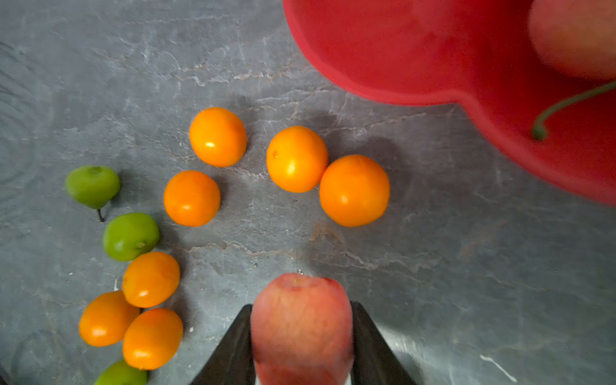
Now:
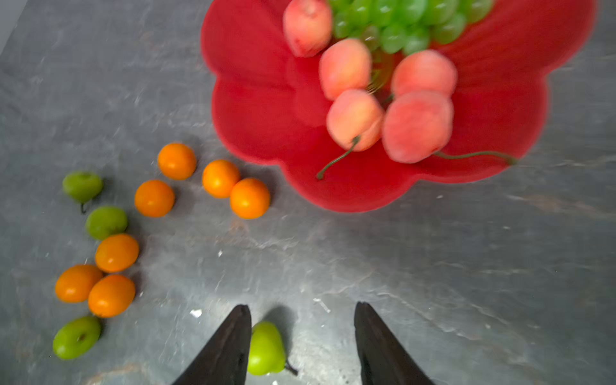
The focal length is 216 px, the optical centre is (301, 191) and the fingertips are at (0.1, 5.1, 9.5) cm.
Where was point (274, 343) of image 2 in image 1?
out of view
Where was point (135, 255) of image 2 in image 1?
[176, 279]
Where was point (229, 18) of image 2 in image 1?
out of view
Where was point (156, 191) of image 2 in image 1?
[194, 187]
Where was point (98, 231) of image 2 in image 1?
[120, 251]
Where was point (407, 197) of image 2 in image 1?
out of view
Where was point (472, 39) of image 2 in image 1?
out of view
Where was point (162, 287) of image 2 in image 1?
[219, 321]
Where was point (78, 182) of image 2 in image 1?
[87, 181]
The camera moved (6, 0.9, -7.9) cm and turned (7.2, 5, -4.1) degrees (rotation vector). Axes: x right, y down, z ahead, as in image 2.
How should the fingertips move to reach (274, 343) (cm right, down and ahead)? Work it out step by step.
Match in image 1: out of view, so can't triangulate
Depth by eye ≈ 15.8 cm
Right of the camera ≈ -2.0 cm
Down from the camera ≈ 10.4 cm
From the fingertips = (right, down, depth) - fingertips = (-2.0, 10.4, 15.8) - (0.1, 5.1, 9.5) = (-2.1, 5.3, 6.3) cm
Would closing now pinch that exact spot? no
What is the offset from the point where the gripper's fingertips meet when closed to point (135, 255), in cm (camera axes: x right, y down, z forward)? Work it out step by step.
Match in image 1: (176, 279)
Lens distortion: small
Without the rotation = (176, 279) rotated by (-7.2, -5, 4.1) degrees = (132, 308)
Parallax in y = 308 - 255 = 53 px
Pixels from centre = 308 - 191 = 117 px
Depth = (focal length × move down - pixels from centre × move ahead) / parallax = (216 × 0.9 - 117 × (-7.9)) / 53 = (194.4 - (-924.3)) / 53 = 1118.7 / 53 = 21.1 cm
Right of the camera ≈ -16.2 cm
Down from the camera ≈ 5.8 cm
From the fingertips = (right, down, depth) - fingertips = (-16.2, 5.8, 21.1) - (0.1, 5.1, 9.5) = (-16.3, 0.7, 11.6) cm
Would closing now pinch that exact spot? no
